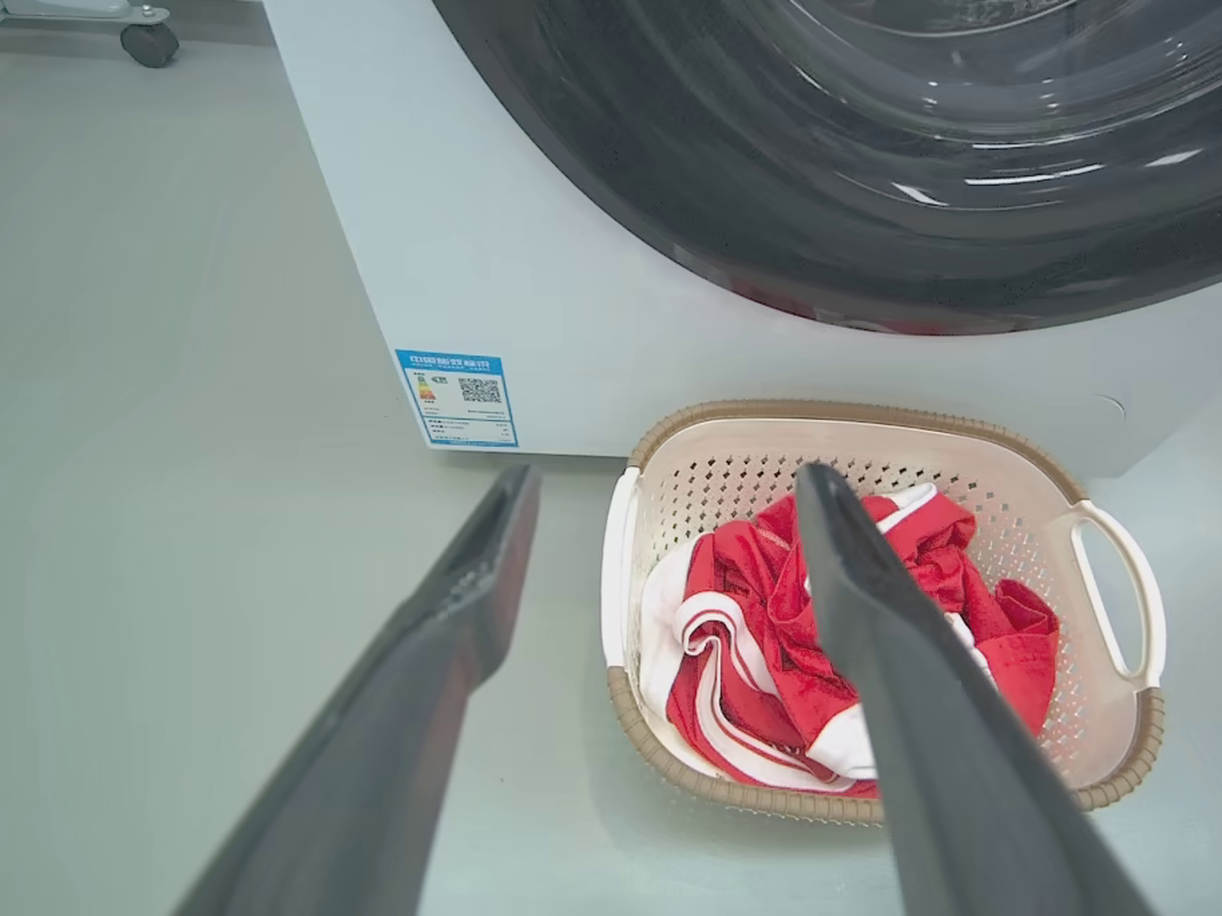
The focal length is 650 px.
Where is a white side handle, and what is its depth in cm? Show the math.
Location: (1086, 516)
Edge pixels: (1093, 503), (1156, 686)
Apparent size = √((1156 − 1093)² + (686 − 503)²) = 194 px
Actual size ≈ 11.3 cm
Distance = focal length × actual size ÷ apparent size = 650 × 11.3 ÷ 194 = 37.9 cm
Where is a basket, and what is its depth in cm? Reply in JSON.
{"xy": [718, 459], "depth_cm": 45.2}
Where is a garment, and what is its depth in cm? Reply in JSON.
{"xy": [748, 690], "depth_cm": 42.4}
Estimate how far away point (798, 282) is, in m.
0.337
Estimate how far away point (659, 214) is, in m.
0.309
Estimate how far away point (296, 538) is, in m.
0.500
